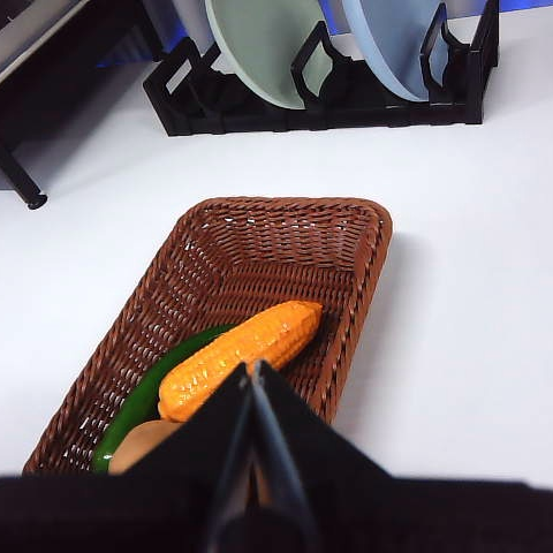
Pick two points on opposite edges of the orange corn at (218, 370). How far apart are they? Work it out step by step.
Real size: about 13.5 cm
Endpoints: (158, 406), (321, 310)
Apparent size = sqrt((321 - 158)^2 + (406 - 310)^2) = 189 px
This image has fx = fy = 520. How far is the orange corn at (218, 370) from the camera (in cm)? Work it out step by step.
Distance = focal length * real size / apparent size = 520 * 13.5 / 189 = 37.1 cm
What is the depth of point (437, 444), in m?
0.34
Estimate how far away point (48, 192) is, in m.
0.71
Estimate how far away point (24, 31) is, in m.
0.66
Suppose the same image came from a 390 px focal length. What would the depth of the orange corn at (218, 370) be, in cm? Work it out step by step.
Distance = focal length * real size / apparent size = 390 * 13.5 / 189 = 27.9 cm
